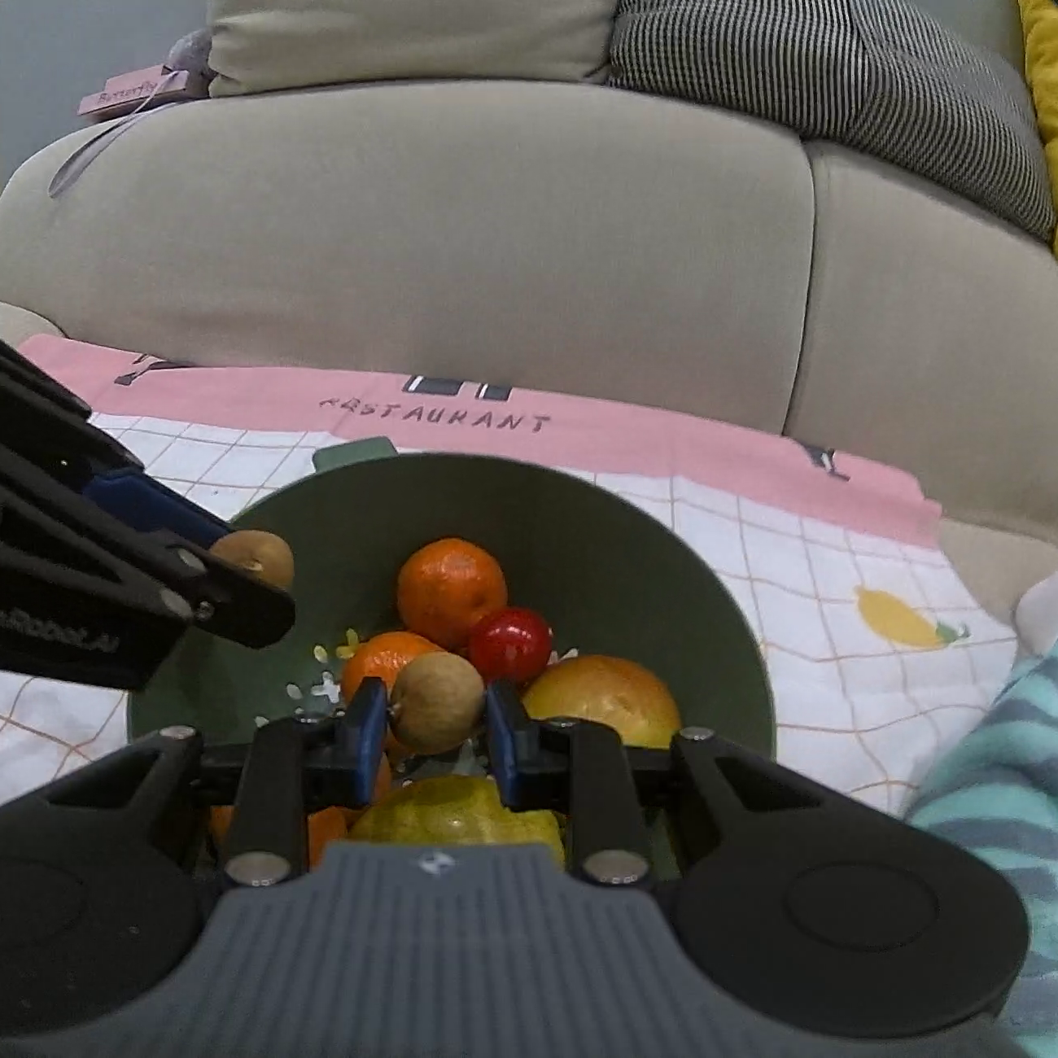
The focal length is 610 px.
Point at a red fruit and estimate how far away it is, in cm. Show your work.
Pixel: (512, 645)
Opposite edges: (483, 618), (539, 674)
Size in the image = √((539 − 483)² + (674 − 618)²) = 79 px
Real size ≈ 2.8 cm
Depth = focal length × real size ÷ size in the image = 610 × 2.8 ÷ 79 = 21.6 cm
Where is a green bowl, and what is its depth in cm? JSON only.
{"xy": [609, 521], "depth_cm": 22.7}
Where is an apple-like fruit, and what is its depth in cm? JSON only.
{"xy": [602, 700], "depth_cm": 18.7}
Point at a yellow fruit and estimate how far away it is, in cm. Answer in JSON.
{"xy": [455, 818], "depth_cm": 15.9}
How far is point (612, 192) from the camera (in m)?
0.408
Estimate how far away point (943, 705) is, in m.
0.217
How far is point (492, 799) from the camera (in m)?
0.166
